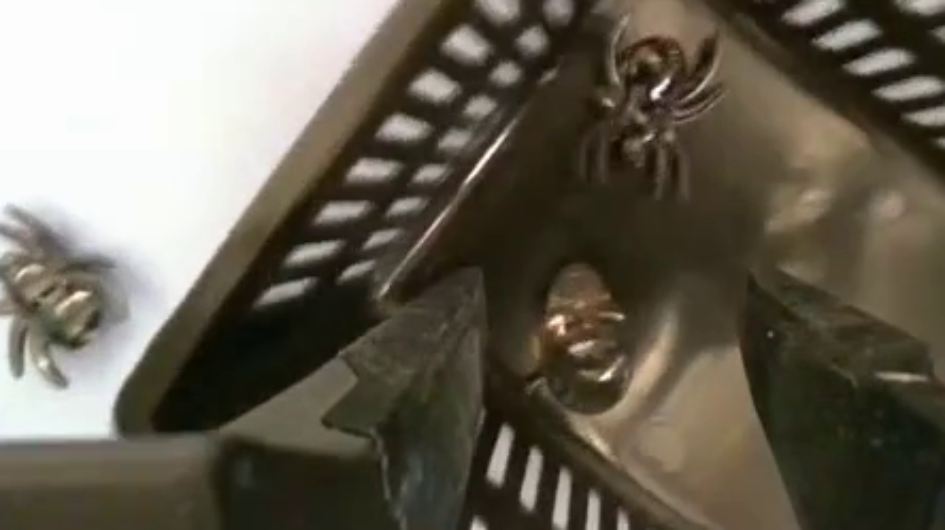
Would you need to subtract from the dark spider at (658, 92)'s x-coordinate to reach the centre's x?
yes

Would a gripper nudging the dark spider straight to the image's closest side edge push it right or left?
right

